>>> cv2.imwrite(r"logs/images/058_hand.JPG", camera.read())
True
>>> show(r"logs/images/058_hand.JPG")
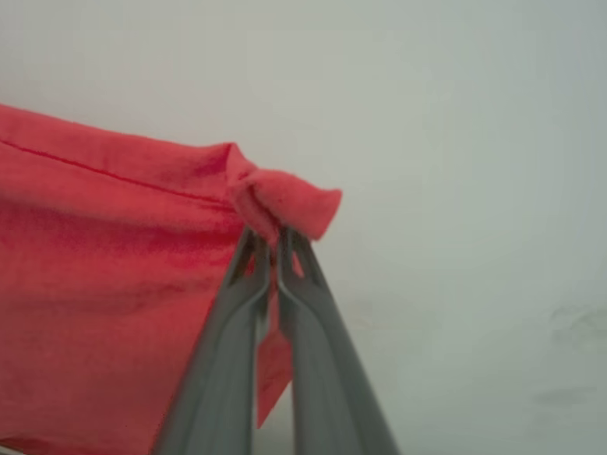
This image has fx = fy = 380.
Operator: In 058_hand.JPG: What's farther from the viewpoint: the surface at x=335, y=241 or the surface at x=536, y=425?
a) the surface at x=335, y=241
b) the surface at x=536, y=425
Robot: b)
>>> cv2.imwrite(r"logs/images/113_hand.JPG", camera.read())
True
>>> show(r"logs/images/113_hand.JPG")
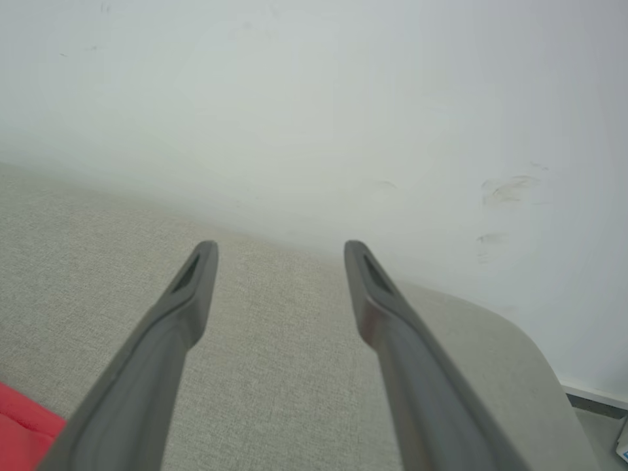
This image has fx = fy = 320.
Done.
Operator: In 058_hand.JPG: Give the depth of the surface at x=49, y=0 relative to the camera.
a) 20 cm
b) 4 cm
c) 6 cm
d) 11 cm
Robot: a)
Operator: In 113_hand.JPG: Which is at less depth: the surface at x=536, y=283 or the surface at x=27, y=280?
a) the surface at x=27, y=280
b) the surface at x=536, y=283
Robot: a)
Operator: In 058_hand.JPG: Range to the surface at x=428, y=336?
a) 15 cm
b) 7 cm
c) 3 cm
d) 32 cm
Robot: d)
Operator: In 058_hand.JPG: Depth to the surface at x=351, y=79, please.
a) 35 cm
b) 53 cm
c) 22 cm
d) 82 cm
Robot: c)
